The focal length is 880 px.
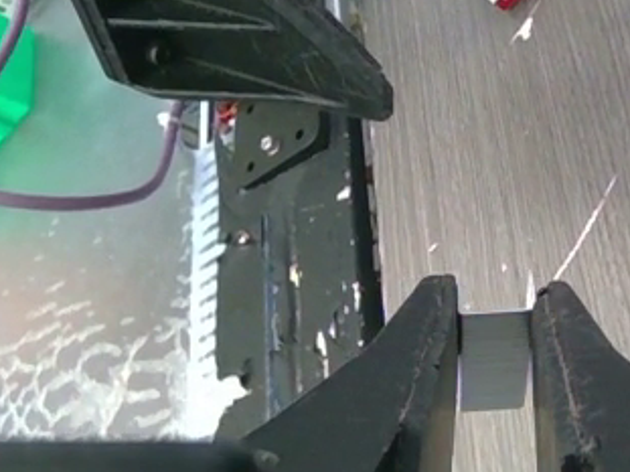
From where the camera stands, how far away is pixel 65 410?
0.58 meters

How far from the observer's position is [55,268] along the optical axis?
0.66 meters

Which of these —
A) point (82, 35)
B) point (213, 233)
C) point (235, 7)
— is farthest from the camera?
point (82, 35)

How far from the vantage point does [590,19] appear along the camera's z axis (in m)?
0.36

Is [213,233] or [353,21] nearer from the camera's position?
[353,21]

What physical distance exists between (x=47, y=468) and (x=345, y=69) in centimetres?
19.9

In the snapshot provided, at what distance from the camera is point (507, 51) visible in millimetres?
391

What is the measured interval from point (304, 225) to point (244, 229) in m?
0.05

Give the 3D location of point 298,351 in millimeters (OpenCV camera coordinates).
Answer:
(-5, 55, 438)

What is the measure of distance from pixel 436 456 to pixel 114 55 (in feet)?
0.62

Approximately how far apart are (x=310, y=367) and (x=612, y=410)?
346mm

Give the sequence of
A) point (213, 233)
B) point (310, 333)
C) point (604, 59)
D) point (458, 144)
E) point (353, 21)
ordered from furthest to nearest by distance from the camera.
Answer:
point (213, 233)
point (353, 21)
point (310, 333)
point (458, 144)
point (604, 59)

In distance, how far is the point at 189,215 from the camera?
21.58 inches

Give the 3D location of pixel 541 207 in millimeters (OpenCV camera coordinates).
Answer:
(92, -11, 348)

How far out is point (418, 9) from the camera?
1.481ft

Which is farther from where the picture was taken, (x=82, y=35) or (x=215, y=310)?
(x=82, y=35)

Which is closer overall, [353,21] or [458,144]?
[458,144]

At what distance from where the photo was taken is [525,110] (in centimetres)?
37.2

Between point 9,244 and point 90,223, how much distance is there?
0.12 m

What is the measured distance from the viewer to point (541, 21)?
38.0 centimetres

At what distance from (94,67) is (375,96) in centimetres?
54.0

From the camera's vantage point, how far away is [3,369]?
0.67 metres

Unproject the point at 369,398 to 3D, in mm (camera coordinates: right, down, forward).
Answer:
(6, 17, 93)
